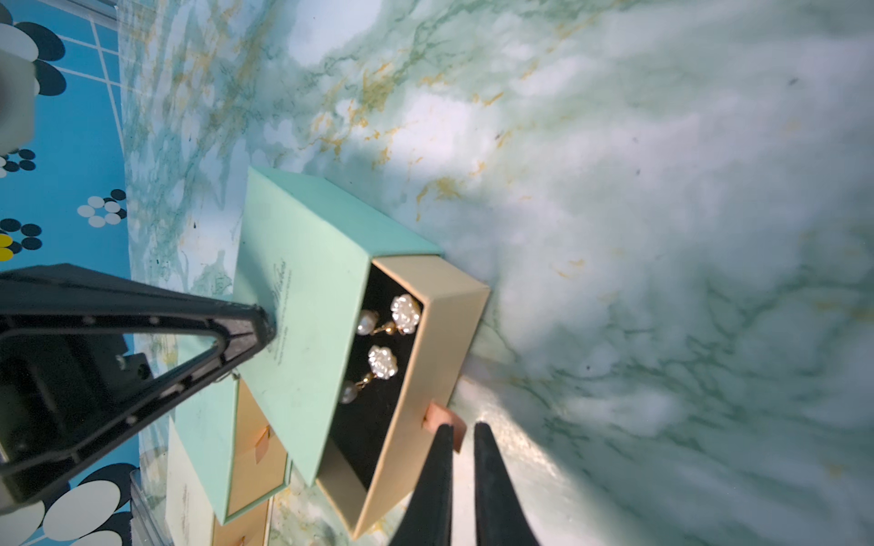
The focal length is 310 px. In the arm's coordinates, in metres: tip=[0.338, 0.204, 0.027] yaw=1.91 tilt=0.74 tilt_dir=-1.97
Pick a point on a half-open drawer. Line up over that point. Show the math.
Half-open drawer: at (444, 331)
Where the gripper would land: (481, 420)
Error right in the image ≈ -0.001 m
Error up in the image ≈ 0.033 m
Image right, in the arm's axes = (cos(yaw), sin(yaw)) = (cos(1.91), sin(1.91)) = (-0.333, 0.943)
Image up, in the arm's axes = (-sin(yaw), cos(yaw)) = (-0.943, -0.333)
Move = error right * image right + error up * image up = -0.001 * (-0.333, 0.943) + 0.033 * (-0.943, -0.333) = (-0.031, -0.012) m
Goal = tip + move = (0.338, 0.204) + (-0.031, -0.012) = (0.307, 0.192) m
Length of the move = sqrt((-0.031)^2 + (-0.012)^2) = 0.033 m
Already lined up (within 0.02 m)? 0.033 >= 0.02, so no
